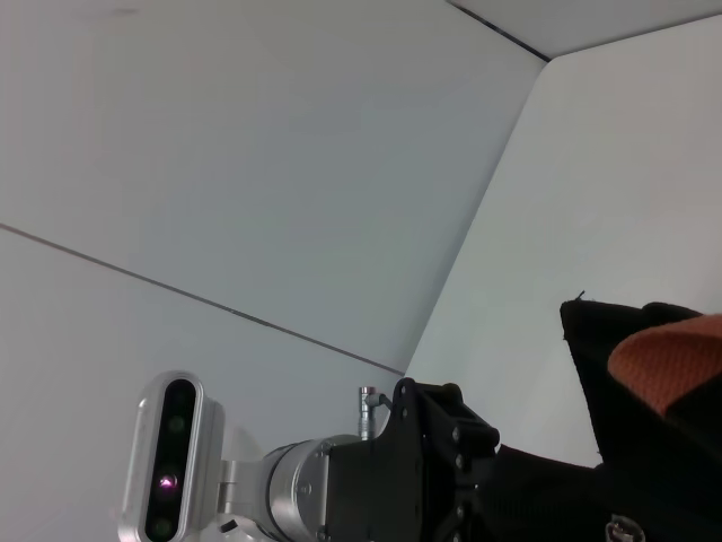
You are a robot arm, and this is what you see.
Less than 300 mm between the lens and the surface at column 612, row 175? No.
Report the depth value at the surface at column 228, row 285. 754 mm.
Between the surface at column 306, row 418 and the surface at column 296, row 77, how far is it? 389 mm.
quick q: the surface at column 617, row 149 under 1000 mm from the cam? Yes.
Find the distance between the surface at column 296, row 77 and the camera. 736 mm.
